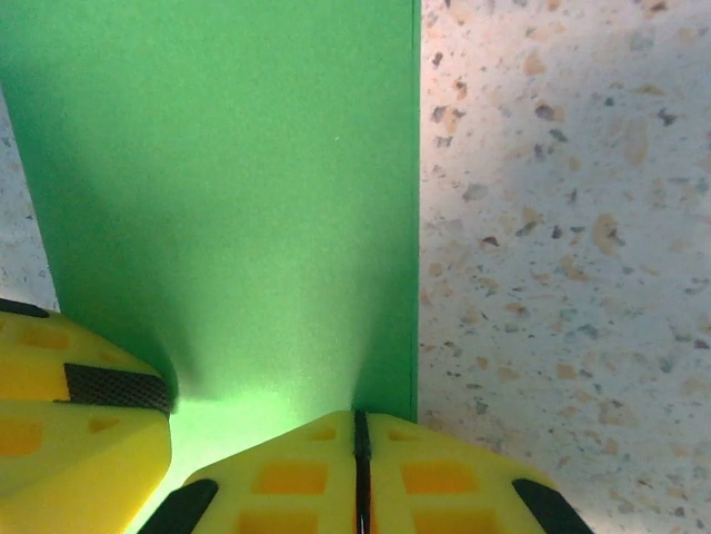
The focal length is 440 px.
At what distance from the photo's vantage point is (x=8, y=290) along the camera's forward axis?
140 millimetres

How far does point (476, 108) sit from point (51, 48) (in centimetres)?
9.7

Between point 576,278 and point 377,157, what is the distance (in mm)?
37

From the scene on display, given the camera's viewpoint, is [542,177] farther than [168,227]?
No

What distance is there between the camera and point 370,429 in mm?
79

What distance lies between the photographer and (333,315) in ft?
0.285

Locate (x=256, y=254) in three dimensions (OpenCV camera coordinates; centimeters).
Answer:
(-2.1, -0.4, 9.0)

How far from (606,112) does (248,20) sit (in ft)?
0.199

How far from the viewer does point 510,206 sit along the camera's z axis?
6.7cm

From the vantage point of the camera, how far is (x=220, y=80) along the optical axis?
0.082 meters

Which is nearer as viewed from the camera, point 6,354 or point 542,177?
point 542,177

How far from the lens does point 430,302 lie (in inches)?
3.06

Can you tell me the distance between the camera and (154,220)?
9.9 centimetres

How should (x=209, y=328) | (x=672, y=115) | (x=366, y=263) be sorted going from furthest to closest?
(x=209, y=328), (x=366, y=263), (x=672, y=115)

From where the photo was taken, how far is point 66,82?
3.89 inches

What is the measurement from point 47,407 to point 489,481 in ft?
0.258

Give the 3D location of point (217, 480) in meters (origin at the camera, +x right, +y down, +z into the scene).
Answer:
(-0.020, 0.031, 0.063)

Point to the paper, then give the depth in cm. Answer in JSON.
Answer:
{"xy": [233, 167], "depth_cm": 8.6}
